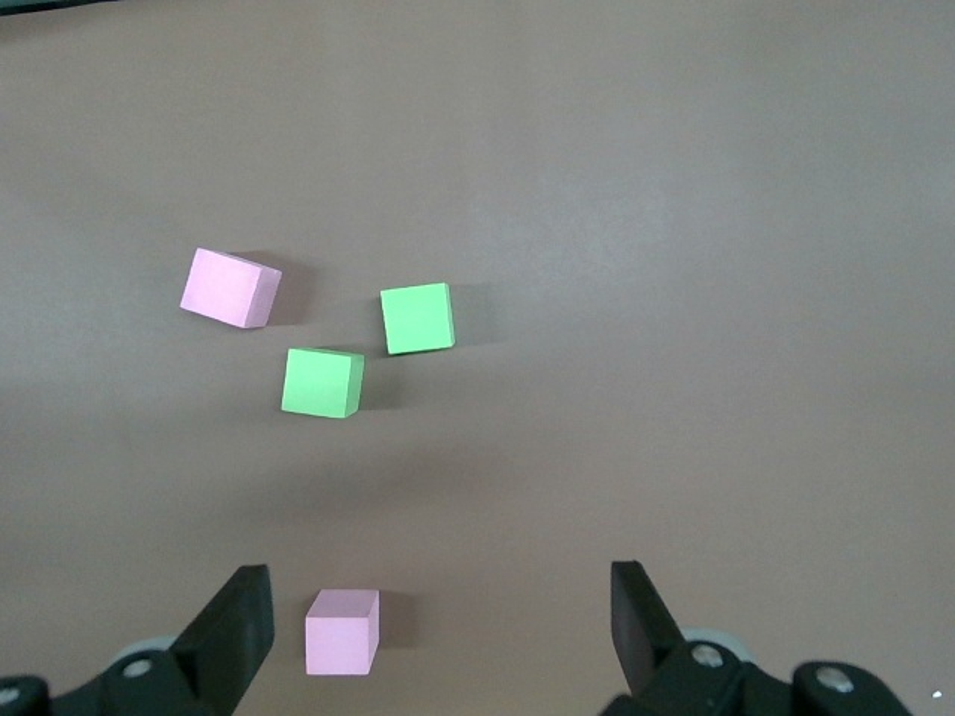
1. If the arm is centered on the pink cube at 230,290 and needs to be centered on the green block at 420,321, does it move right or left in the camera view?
right
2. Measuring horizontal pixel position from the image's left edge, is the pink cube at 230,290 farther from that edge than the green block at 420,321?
no
